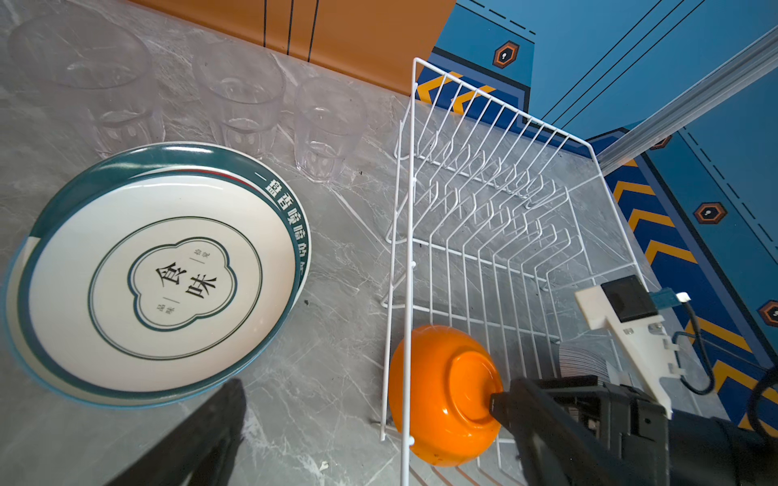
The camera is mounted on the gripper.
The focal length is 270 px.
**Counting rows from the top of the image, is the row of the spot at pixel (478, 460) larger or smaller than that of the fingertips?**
larger

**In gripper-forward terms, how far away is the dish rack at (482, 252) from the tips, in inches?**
about 11.9 in

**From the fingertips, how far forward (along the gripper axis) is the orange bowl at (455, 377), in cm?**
about 9.3 cm

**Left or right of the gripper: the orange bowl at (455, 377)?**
right

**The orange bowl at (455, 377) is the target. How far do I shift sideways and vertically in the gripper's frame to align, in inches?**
right: 2.6 in; down: 4.4 in

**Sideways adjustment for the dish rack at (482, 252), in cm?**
right: 16.3 cm

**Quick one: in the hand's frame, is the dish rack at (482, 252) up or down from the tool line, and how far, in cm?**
down: 11.7 cm

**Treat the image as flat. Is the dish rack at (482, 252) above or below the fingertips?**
above

